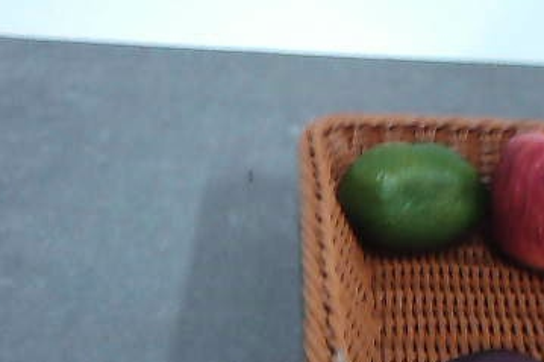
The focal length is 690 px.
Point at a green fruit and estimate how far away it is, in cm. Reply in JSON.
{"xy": [408, 196], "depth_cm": 35.0}
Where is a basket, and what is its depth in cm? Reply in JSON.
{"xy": [402, 317], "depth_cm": 33.2}
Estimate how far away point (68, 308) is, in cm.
33.9
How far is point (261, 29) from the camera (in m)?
0.713
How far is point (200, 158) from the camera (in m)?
0.493
